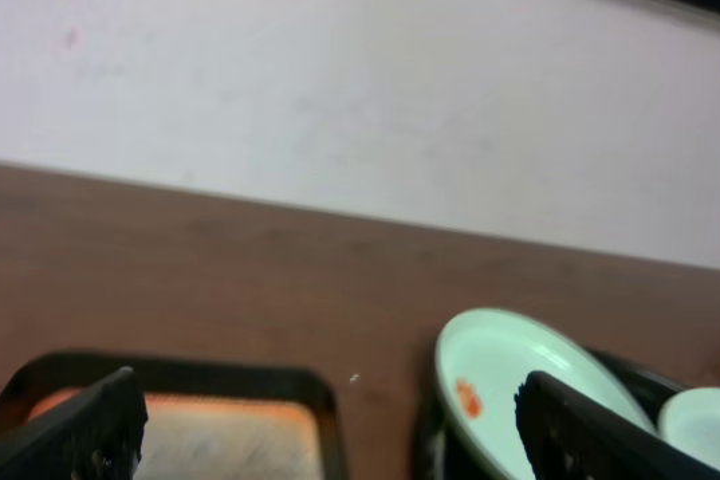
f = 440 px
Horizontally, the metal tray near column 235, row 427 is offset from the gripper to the left.
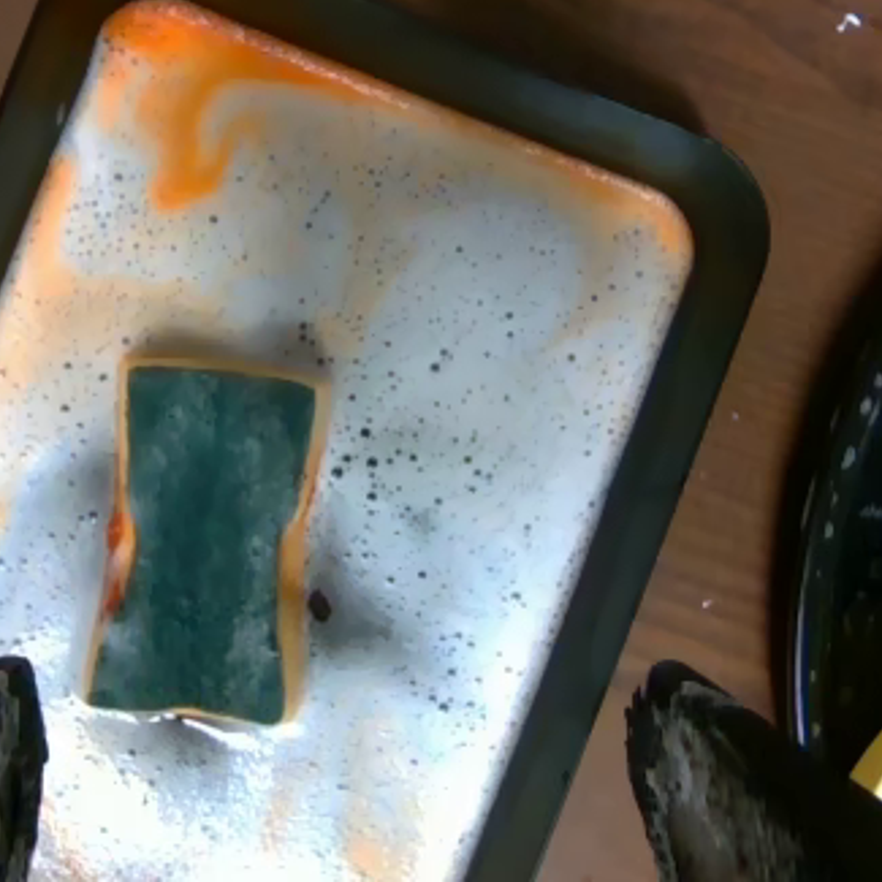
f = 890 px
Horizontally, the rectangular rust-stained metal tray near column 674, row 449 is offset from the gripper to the right.
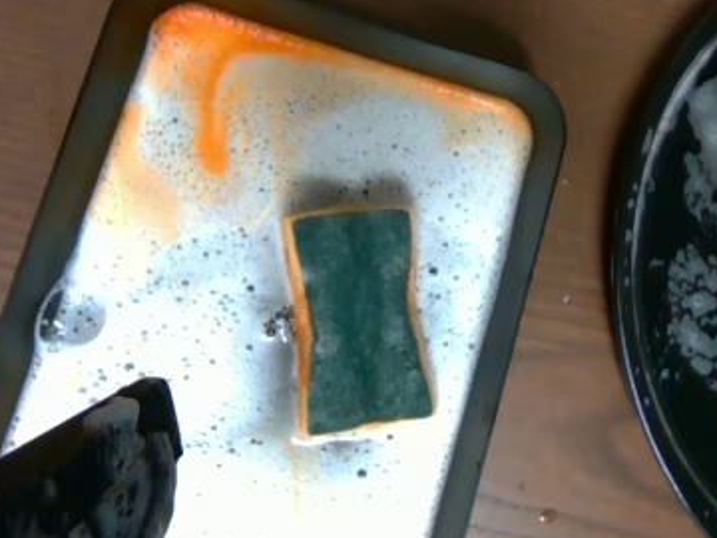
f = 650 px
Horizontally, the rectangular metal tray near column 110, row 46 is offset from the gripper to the left.
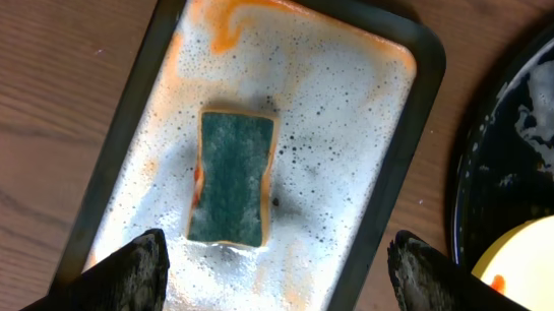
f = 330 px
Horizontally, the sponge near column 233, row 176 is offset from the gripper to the left.
